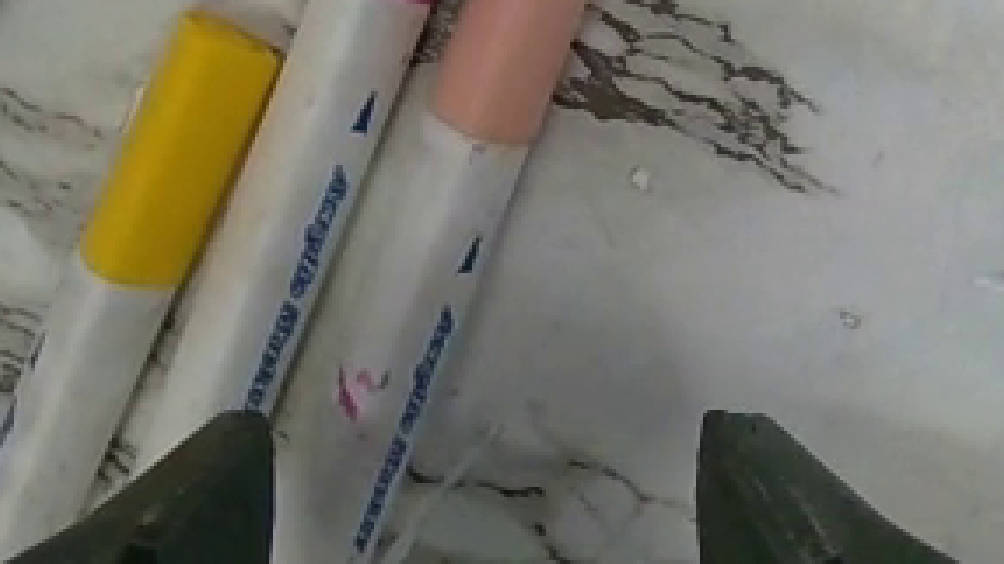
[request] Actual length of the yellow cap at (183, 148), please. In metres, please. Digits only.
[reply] 0.032
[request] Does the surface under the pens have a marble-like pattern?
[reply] Yes, with dark veins.
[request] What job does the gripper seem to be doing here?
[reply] Probably picking up or sorting markers.
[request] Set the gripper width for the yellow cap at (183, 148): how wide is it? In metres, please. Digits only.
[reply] 0.013
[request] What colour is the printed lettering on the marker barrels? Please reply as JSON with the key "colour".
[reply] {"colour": "blue"}
